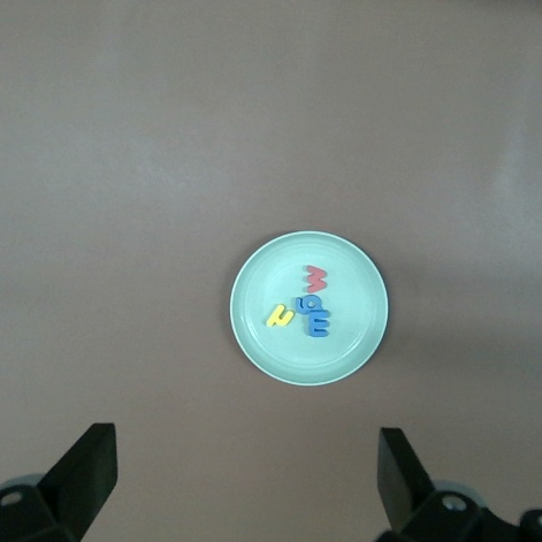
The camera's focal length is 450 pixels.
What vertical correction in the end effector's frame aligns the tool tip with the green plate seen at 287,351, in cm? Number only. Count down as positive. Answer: 6.9
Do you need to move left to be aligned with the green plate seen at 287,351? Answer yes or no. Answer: No.
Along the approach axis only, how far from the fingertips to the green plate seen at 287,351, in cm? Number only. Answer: 42.7
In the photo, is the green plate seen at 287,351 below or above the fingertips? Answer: Above.
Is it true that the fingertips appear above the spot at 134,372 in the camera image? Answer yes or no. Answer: No.
